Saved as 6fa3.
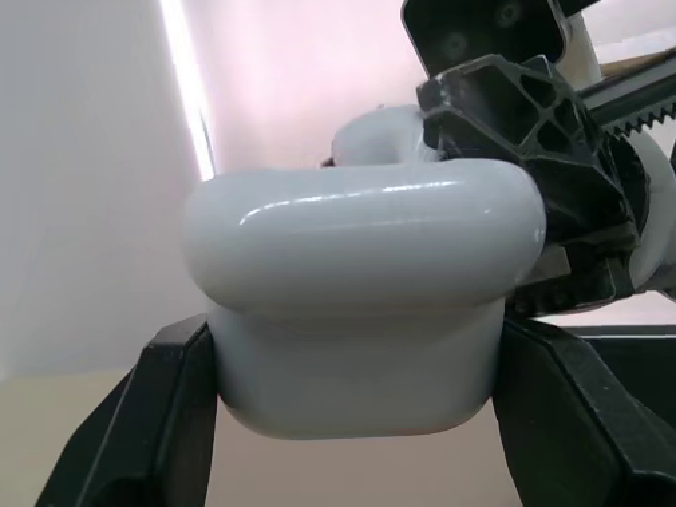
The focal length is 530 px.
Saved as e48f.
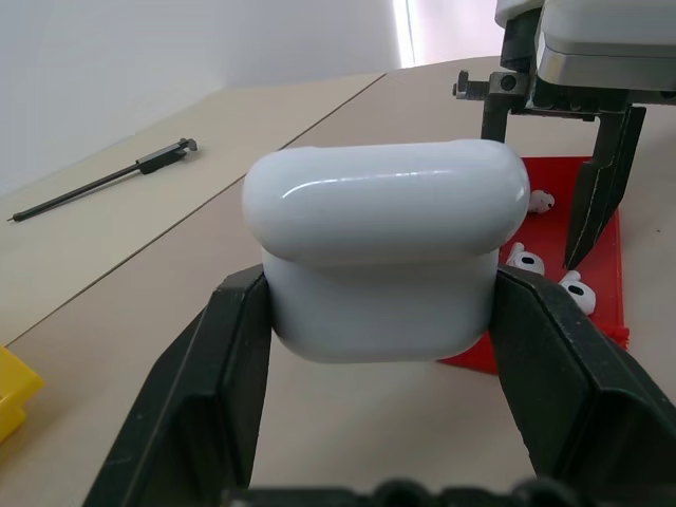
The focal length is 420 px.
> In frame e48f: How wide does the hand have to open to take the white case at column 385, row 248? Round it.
2 inches.
